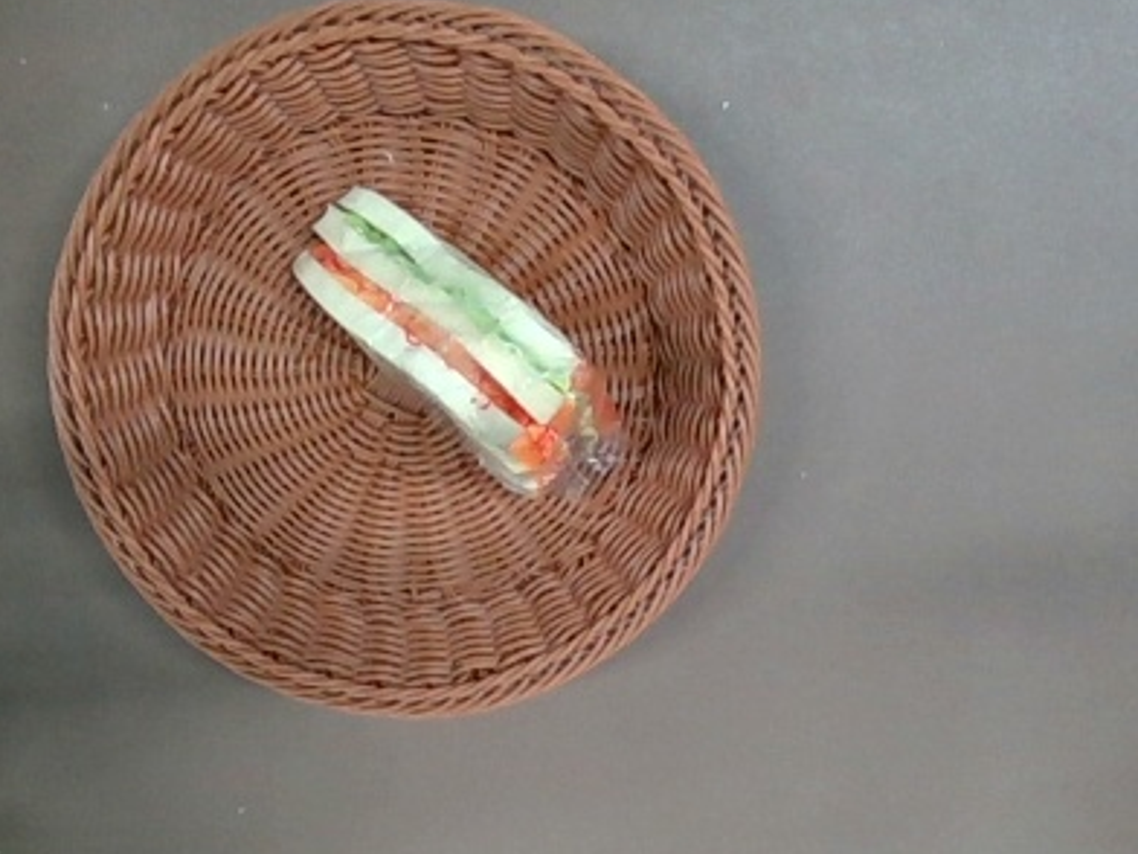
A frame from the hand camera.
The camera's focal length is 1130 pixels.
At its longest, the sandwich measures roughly 16.2 centimeters.
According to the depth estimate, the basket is 52.5 centimeters from the camera.
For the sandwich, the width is 4.9 centimeters.
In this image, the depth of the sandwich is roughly 41.0 centimeters.
